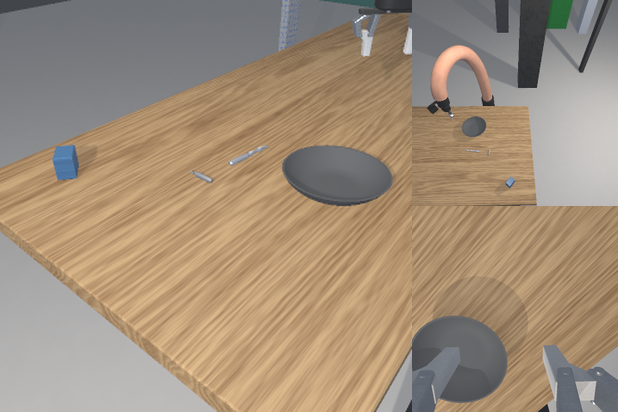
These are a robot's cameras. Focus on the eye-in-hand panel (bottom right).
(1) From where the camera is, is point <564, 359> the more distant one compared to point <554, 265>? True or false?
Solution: False
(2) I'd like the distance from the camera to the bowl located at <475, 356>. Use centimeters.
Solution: The camera is separated from the bowl located at <475, 356> by 28.5 cm.
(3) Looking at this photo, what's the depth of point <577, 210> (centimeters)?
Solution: From the lens, point <577, 210> is about 23.4 cm away.
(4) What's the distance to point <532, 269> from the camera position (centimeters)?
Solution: Point <532, 269> lies at roughly 25.4 cm from the camera.
